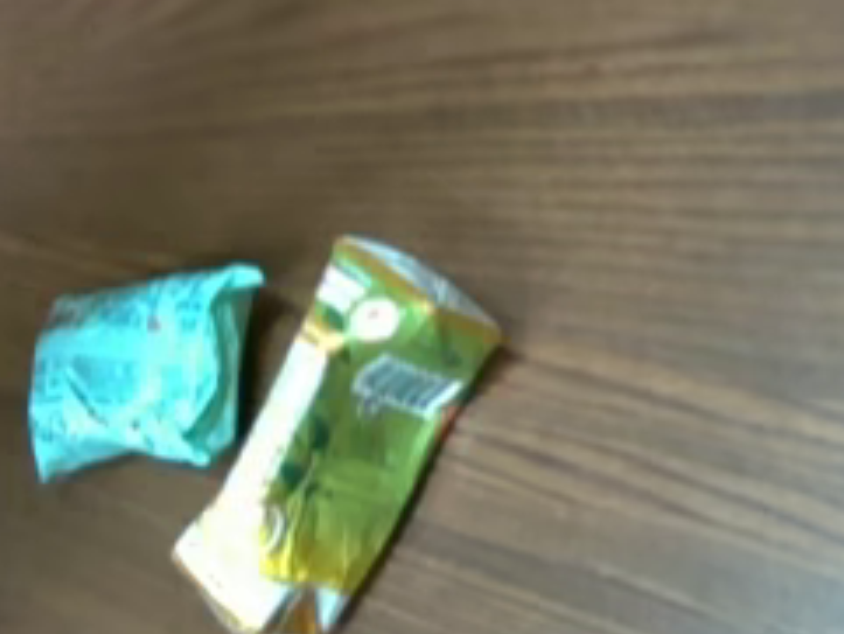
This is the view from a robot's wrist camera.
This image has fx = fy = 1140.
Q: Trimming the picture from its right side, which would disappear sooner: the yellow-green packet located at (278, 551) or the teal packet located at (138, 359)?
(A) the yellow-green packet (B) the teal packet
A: (A)
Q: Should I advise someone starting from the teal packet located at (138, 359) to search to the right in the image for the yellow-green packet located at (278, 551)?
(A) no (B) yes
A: (B)
